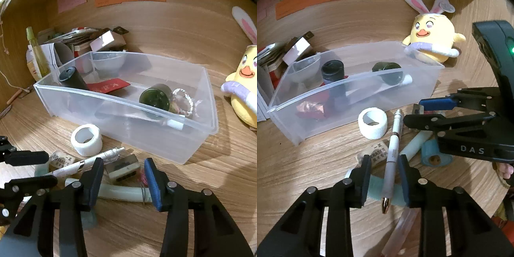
- Am I right that the spot at column 154, row 152 is closer to the camera than the spot at column 203, row 56, or not?
- yep
- Am I right that the spot at column 86, row 32 is closer to the camera than the spot at column 116, row 111, or not?
- nope
- Am I right that the spot at column 207, row 147 is closer to the camera than the spot at column 84, row 34, or not?
- yep
- the camera and the spot at column 181, row 101 more than 46 centimetres apart?
- nope
